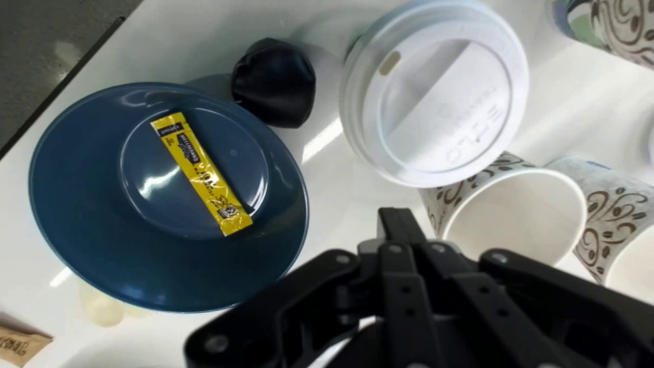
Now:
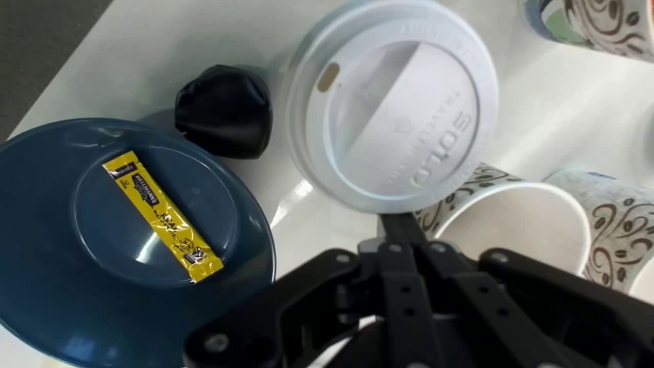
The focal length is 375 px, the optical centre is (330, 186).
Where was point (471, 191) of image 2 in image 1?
[491, 173]
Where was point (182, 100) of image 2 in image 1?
[239, 71]
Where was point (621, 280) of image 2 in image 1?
[605, 256]
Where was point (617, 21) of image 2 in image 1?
[636, 35]
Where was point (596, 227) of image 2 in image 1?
[589, 210]
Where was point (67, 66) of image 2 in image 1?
[125, 28]
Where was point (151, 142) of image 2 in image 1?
[198, 104]
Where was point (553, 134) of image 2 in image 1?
[560, 125]
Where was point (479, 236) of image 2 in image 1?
[485, 212]
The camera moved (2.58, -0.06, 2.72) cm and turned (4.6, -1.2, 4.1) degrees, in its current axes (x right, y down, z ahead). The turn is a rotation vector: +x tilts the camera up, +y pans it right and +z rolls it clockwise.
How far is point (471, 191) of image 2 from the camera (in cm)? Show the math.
Same point in image 1: (491, 173)
Lens distortion: small
With the camera's turn undone = (491, 173) rotated by (-4.6, 1.2, -4.1) degrees = (500, 191)
Shift in x = 500 - 471 = 29 px
Pixels from centre = 500 - 330 = 170 px
Depth = (focal length * move right - pixels from centre * move ahead) / shift = (375 * 2.58 - 170 * 2.72) / 29 = (967.5 - 462.4) / 29 = 505.1 / 29 = 17.4 cm
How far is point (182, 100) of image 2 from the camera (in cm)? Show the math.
Same point in image 1: (239, 71)
Lens distortion: small
With the camera's turn undone = (239, 71) rotated by (-4.6, 1.2, -4.1) degrees = (242, 110)
Shift in x = 242 - 182 = 60 px
Pixels from centre = 242 - 330 = -88 px
Depth = (focal length * move right - pixels from centre * move ahead) / shift = (375 * 2.58 - (-88) * 2.72) / 60 = (967.5 - (-239.36)) / 60 = 1206.86 / 60 = 20.1 cm
